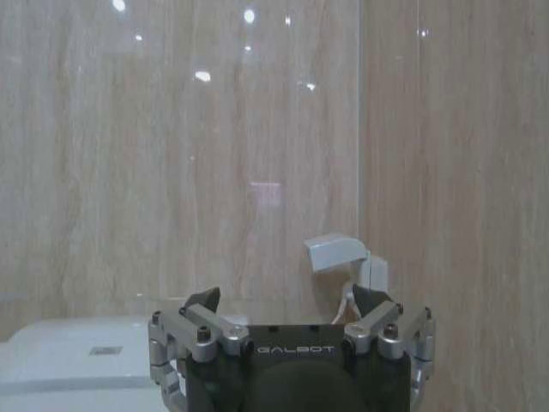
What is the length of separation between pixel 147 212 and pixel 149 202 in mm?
17

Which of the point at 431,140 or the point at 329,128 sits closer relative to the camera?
the point at 431,140

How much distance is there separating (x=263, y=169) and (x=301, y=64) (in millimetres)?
217

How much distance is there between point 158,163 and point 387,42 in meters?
0.545

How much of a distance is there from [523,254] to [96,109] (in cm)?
79.2

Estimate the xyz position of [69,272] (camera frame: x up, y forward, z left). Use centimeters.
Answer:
(-10.3, 60.9, 45.7)

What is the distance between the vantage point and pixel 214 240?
0.639 meters

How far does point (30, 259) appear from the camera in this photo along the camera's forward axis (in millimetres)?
597

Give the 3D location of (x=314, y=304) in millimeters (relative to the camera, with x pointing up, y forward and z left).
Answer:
(-160, 634, -88)

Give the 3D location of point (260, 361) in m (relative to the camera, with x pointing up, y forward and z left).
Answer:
(-0.048, 0.117, 0.007)

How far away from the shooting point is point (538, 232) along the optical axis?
28.0 centimetres

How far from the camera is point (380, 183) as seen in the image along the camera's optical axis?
0.624 metres

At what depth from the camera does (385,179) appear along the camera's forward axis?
1.971 ft

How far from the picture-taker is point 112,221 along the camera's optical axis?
62.8cm

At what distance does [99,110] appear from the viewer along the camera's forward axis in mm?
637

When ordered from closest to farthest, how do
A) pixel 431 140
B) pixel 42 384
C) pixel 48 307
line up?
pixel 42 384
pixel 431 140
pixel 48 307

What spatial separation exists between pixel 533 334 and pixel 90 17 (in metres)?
0.903

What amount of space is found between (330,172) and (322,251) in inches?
7.29

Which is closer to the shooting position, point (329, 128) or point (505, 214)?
point (505, 214)

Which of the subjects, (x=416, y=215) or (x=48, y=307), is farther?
(x=48, y=307)

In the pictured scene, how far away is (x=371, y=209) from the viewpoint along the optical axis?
0.655 m

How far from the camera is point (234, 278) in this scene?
63.4cm

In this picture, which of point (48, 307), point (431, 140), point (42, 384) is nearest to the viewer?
point (42, 384)
